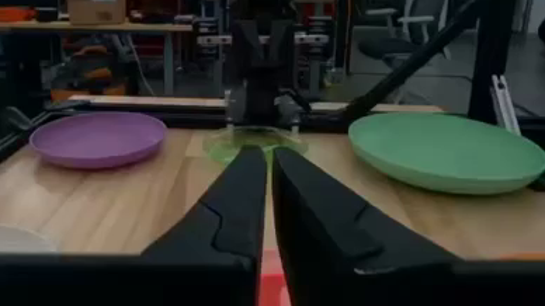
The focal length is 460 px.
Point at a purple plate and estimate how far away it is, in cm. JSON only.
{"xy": [104, 139], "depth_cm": 69.8}
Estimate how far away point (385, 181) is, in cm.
59.1
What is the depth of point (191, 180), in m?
0.58
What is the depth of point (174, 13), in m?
3.23
